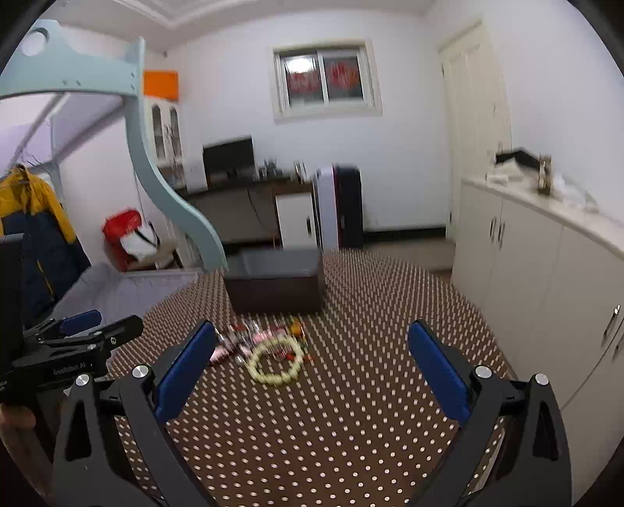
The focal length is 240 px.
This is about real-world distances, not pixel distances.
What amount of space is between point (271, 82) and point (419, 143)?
4.948 feet

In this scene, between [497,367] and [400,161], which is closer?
[497,367]

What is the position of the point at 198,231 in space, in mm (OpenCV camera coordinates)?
(-434, -93, 855)

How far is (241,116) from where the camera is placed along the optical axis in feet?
6.342

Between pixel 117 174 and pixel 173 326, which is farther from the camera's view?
pixel 117 174

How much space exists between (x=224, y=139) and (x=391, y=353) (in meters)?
2.329

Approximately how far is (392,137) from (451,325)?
216.2 centimetres

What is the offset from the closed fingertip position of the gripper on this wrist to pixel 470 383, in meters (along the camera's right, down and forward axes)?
(0.052, 0.006, -0.070)

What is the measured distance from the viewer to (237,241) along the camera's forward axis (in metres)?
2.452

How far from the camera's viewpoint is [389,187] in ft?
7.112

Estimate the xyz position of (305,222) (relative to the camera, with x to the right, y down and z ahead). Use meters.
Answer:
(-0.045, -0.237, 1.717)

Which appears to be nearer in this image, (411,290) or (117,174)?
(411,290)

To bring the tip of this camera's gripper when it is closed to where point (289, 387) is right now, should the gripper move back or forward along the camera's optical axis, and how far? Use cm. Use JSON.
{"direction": "forward", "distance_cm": 9.3}

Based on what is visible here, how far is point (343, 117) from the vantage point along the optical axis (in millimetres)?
1935

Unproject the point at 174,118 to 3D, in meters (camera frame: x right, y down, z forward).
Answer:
(-1.345, -1.338, 1.810)

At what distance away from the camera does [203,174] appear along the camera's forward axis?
210.0cm

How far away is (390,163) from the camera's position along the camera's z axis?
2.077 metres

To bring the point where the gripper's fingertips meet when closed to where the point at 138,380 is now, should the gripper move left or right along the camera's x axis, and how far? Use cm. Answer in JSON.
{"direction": "left", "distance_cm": 5.7}

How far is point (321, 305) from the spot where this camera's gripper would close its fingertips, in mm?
209

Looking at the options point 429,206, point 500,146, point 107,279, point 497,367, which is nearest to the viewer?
point 497,367

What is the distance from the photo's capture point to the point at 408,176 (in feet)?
6.921

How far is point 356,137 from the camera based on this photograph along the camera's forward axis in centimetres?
200.3

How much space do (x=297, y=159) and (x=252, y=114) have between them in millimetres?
622

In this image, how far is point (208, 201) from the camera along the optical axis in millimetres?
2279

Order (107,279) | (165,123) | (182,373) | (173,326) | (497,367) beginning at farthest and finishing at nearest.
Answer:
(165,123) > (107,279) > (173,326) > (497,367) > (182,373)

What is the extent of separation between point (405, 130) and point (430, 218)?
930 millimetres

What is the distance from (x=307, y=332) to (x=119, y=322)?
0.729 feet
